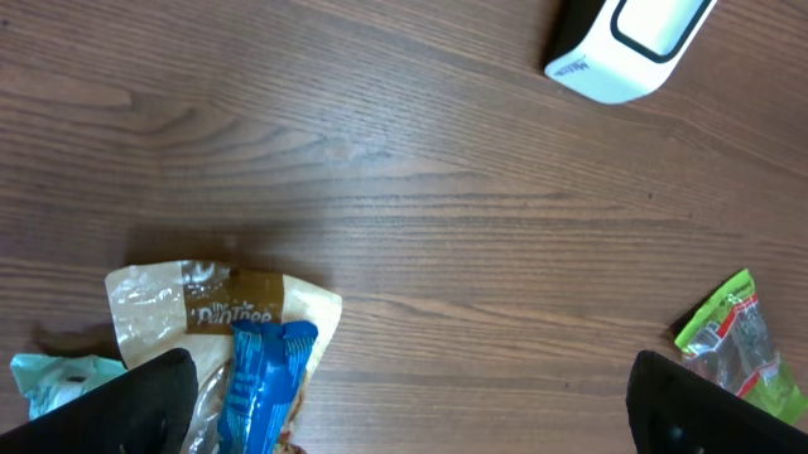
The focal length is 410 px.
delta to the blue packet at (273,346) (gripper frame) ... left 3.4 inches, down 4.6 inches, forward 5.4 inches
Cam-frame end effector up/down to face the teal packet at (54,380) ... down
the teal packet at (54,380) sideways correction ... left 8.8 inches
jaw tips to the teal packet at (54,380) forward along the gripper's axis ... 4.6 inches
